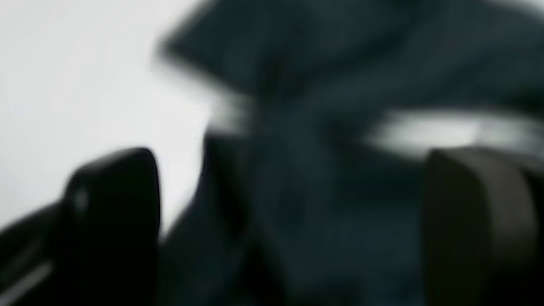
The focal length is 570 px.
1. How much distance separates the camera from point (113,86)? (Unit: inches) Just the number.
8.3
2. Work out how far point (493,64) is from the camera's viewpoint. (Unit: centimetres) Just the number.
26.2
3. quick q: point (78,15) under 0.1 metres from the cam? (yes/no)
No
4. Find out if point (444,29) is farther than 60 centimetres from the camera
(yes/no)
No
